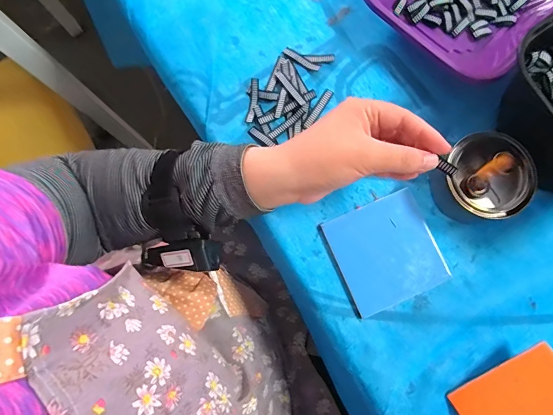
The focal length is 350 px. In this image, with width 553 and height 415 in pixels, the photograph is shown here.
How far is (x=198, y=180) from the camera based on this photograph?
301 mm

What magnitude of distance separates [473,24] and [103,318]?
0.465 metres

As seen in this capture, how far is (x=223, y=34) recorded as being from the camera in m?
0.407

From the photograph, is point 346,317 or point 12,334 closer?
point 12,334

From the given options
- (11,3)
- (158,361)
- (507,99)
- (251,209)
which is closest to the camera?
(158,361)

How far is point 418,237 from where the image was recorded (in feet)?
1.166

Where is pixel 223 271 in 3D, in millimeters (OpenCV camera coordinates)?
(-66, 82, 452)

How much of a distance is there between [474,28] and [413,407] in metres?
0.407

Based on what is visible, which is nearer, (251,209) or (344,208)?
(251,209)

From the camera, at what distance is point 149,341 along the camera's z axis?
0.251 meters

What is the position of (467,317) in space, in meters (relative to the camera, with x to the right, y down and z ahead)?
(0.188, 0.108, 0.341)

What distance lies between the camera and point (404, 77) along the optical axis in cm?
39.3

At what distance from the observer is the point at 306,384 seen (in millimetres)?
530

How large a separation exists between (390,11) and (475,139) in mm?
184

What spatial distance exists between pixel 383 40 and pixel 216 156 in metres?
0.246

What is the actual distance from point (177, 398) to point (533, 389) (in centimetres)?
30.3

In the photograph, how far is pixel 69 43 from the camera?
1369mm

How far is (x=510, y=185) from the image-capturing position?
0.323 metres

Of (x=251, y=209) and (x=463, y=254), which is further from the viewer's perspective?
(x=463, y=254)

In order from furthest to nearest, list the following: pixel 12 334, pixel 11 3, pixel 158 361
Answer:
pixel 11 3
pixel 158 361
pixel 12 334

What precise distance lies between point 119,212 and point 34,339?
147 millimetres

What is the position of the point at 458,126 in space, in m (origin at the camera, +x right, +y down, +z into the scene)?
(0.196, -0.087, 0.371)

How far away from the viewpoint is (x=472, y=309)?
1.121 feet
